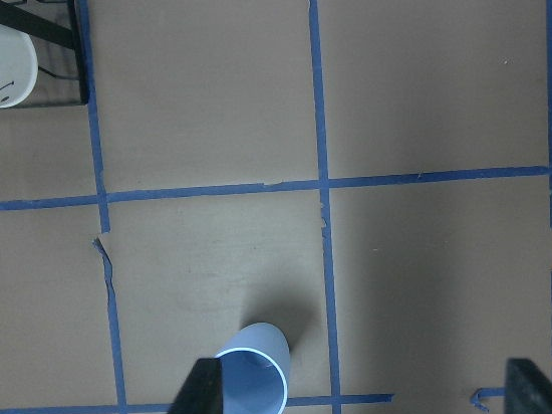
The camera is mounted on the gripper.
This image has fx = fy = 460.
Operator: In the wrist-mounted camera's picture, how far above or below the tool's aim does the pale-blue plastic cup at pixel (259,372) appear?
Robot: Down: 16.2 cm
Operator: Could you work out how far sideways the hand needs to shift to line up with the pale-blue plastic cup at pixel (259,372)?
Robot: Left: 8.3 cm
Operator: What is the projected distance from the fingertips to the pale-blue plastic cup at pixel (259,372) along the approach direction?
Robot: Approx. 32.9 cm
